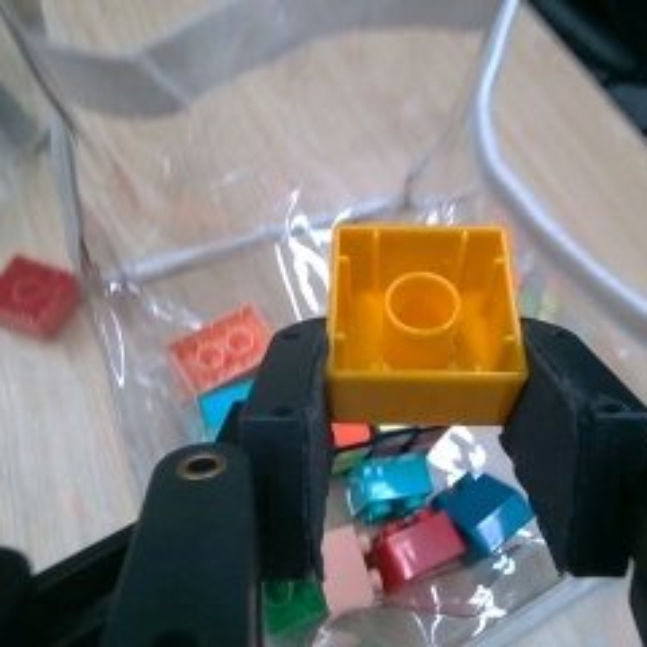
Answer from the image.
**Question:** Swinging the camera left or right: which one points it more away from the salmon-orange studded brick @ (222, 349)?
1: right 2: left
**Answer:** 1: right

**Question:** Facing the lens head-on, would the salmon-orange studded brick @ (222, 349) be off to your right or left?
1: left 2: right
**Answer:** 2: right

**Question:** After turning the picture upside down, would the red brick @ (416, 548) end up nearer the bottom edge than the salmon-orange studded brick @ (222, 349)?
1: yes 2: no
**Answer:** 2: no

